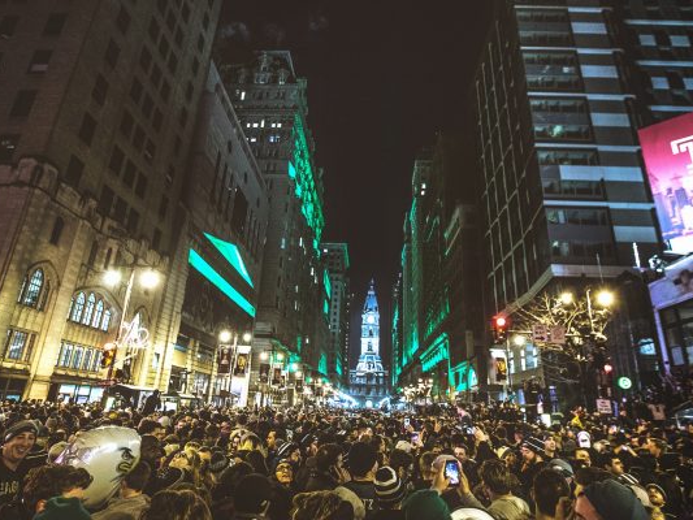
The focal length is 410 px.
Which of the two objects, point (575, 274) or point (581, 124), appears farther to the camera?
point (581, 124)

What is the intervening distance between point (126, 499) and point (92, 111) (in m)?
37.3

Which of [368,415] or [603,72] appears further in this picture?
[603,72]

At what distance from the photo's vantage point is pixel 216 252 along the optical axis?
186 feet

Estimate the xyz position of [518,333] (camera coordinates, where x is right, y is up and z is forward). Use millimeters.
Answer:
(16314, -6972, 38118)

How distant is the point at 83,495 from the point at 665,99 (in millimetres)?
67946

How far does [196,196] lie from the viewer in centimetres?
4937

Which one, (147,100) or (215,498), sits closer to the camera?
(215,498)

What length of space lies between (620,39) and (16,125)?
67.9 meters

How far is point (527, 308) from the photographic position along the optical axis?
49.9m

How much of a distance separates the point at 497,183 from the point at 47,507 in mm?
69328

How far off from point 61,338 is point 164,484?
30.1 meters

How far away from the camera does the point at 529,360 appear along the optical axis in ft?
160

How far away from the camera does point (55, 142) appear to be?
1170 inches

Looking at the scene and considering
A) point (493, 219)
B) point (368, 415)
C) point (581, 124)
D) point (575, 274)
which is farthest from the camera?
point (493, 219)

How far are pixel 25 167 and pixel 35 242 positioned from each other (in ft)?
16.9

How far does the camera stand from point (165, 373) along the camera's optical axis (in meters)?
42.3

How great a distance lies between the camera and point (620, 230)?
4346cm

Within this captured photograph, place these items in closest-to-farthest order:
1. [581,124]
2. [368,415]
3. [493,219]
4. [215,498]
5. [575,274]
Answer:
[215,498] < [368,415] < [575,274] < [581,124] < [493,219]

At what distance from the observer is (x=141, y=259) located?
130ft

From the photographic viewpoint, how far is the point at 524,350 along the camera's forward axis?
168ft

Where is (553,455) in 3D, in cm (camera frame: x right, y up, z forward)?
(527, -498, 1020)

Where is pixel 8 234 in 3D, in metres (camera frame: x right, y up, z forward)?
(-21.41, 1.61, 26.39)
